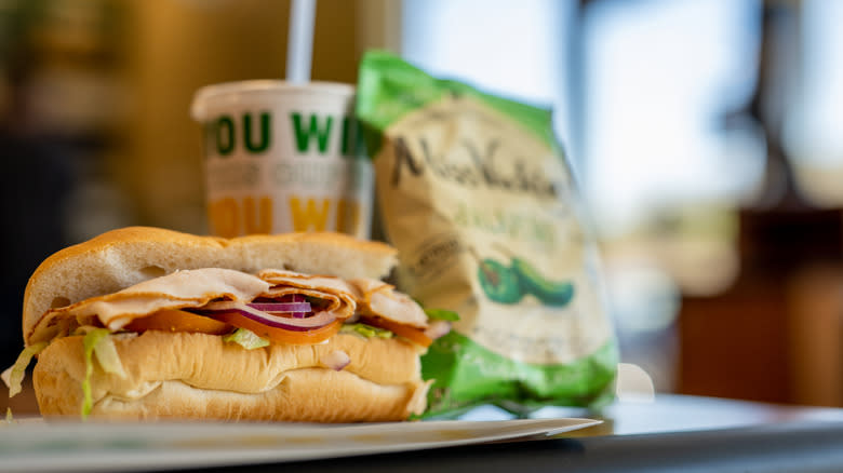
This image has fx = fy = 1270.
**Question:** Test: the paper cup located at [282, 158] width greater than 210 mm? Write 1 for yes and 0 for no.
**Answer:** 0

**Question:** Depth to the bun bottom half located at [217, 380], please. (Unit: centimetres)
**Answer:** Estimated at 46.4 cm.

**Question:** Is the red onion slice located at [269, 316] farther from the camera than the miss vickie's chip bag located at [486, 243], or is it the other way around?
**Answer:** Probably the miss vickie's chip bag.

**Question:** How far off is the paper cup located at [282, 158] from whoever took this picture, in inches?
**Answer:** Somewhere near 24.3 in.

